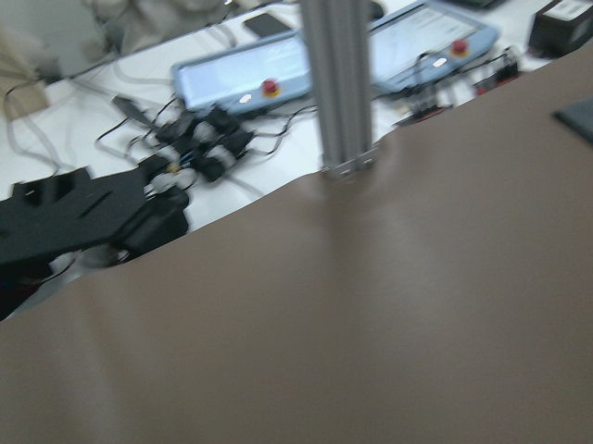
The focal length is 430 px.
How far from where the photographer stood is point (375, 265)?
0.432m

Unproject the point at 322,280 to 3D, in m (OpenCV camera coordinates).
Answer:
(0.026, 0.056, 0.430)

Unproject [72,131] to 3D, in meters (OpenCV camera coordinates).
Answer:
(-0.468, -0.194, 0.899)

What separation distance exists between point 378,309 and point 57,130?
81.3 centimetres

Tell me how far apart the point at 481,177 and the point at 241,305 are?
300 millimetres

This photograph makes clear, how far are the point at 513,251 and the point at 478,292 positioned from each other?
0.204ft

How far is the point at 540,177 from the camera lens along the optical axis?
47.6cm

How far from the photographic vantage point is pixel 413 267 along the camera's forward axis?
42.5 centimetres

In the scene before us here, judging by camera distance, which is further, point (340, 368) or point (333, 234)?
point (333, 234)

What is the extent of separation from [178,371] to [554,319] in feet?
1.108

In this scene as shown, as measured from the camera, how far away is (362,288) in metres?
0.419

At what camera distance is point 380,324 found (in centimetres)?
39.4

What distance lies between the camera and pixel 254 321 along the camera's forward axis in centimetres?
41.4

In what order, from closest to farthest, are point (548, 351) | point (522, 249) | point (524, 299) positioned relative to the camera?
point (548, 351), point (524, 299), point (522, 249)

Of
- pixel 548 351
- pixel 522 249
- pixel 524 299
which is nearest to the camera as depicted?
pixel 548 351

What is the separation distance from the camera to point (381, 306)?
40.4 cm

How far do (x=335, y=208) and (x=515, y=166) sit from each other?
211 millimetres

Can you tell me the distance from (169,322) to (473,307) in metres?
0.290

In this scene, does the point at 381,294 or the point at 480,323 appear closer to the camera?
the point at 480,323

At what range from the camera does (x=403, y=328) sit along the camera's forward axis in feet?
1.272

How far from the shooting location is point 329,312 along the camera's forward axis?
409mm

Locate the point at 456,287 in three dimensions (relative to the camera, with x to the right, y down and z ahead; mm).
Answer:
(150, 59, 406)
